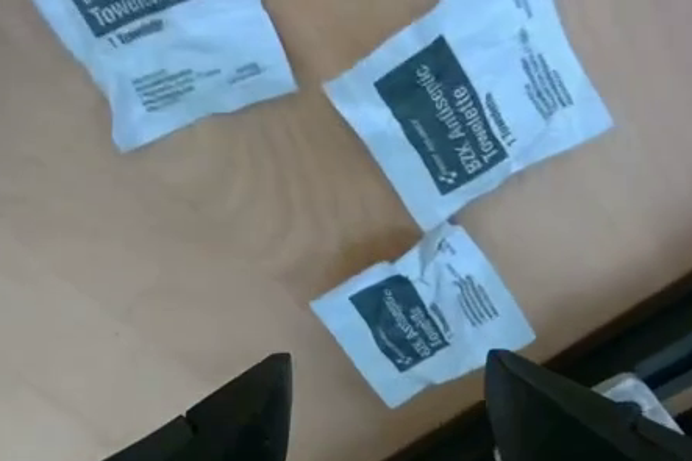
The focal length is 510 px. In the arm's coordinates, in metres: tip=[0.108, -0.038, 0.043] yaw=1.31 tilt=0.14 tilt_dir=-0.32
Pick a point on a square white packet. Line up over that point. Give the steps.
Square white packet: pixel (417, 318)
Where the gripper would land: (376, 273)
Offset right in the image: about 0.013 m
Offset up in the image: about -0.016 m
Image right, in the arm's axes = (cos(yaw), sin(yaw)) = (cos(1.31), sin(1.31)) = (0.258, 0.966)
Image up, in the arm's axes = (-sin(yaw), cos(yaw)) = (-0.966, 0.258)
Move = offset right * image right + offset up * image up = 0.013 * (0.258, 0.966) + (-0.016) * (-0.966, 0.258) = (0.019, 0.008) m
Target = tip + move = (0.108, -0.038) + (0.019, 0.008) = (0.127, -0.030) m
Distance to move = sqrt(0.019^2 + 0.008^2) = 0.021 m
Lined up before moving (within 0.02 m)? 0.021 >= 0.02, so no
